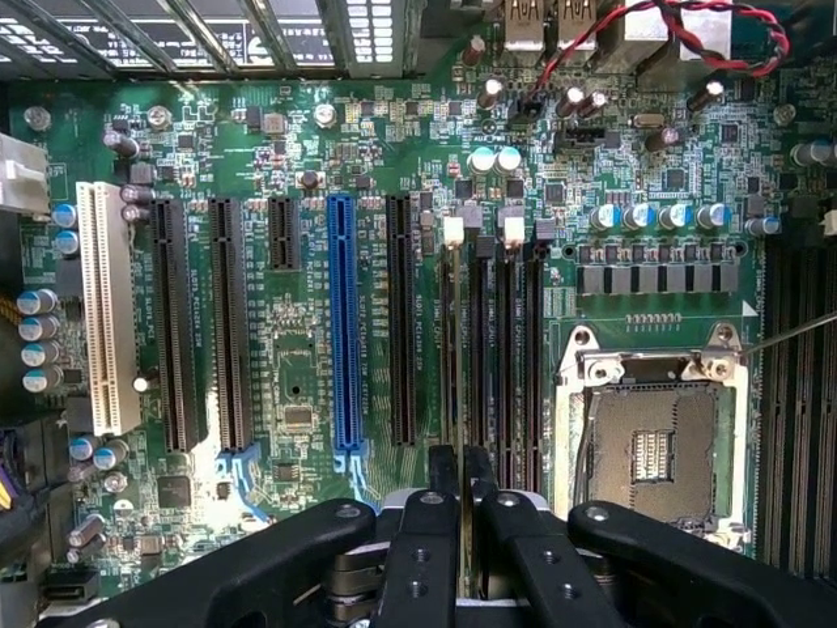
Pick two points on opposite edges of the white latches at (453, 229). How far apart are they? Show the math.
Actual span ~ 1.1 cm
Edge pixels: (453, 216), (453, 249)
Apparent span = 249 - 216 = 33 px
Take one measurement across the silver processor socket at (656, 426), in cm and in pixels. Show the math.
Actual span ~ 7.8 cm
Edge pixels: (553, 423), (746, 429)
Apparent span = sqrt((746 - 553)**2 + (429 - 423)**2) = 193 px
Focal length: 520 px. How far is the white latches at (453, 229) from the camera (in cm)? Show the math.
Depth = focal length * actual span / apparent span = 520 * 1.1 / 33 = 17.3 cm
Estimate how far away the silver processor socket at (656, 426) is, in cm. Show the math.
Depth = focal length * actual span / apparent span = 520 * 7.8 / 193 = 21.0 cm
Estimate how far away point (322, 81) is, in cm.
18.4
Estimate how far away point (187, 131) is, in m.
0.183
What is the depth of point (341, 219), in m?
0.182
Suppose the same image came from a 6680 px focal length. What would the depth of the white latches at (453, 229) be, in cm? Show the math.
Depth = focal length * actual span / apparent span = 6680 * 1.1 / 33 = 222.7 cm
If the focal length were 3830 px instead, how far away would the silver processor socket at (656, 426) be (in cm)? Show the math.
Depth = focal length * actual span / apparent span = 3830 * 7.8 / 193 = 154.8 cm
